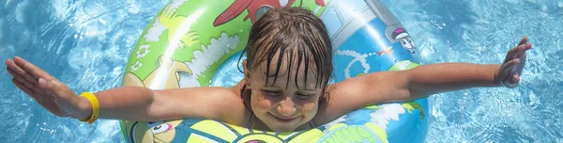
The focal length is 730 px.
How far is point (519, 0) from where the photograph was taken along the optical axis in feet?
14.6

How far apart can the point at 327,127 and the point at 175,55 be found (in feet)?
2.57

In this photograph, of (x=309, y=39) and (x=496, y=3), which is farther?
(x=496, y=3)

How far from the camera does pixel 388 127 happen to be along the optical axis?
2609 mm

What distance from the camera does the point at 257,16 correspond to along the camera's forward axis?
3.19 m

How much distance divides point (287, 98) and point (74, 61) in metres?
1.99

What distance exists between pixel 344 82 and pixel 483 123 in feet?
4.52

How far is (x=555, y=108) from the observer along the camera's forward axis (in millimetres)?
3967

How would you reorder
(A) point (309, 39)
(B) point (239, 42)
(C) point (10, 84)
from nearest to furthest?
(A) point (309, 39) → (B) point (239, 42) → (C) point (10, 84)

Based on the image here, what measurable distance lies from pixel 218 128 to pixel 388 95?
0.64 m

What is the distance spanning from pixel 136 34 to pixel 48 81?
2090 mm

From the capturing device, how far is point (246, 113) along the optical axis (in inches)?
108

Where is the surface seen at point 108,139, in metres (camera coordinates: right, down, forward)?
(-0.89, 0.35, 3.73)

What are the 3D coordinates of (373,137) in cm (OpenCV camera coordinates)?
(32, 23, 255)

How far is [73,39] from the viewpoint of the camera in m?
4.12

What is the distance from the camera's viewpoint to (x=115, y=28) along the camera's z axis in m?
4.18

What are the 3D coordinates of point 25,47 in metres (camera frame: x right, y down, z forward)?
(-1.43, -0.13, 4.08)

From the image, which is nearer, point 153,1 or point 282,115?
point 282,115

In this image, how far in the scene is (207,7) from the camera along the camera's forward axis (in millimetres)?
3182

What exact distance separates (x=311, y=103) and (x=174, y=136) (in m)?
0.49

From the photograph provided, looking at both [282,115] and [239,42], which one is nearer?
[282,115]

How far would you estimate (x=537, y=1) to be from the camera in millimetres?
4465

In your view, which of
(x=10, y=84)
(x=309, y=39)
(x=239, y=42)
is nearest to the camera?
(x=309, y=39)
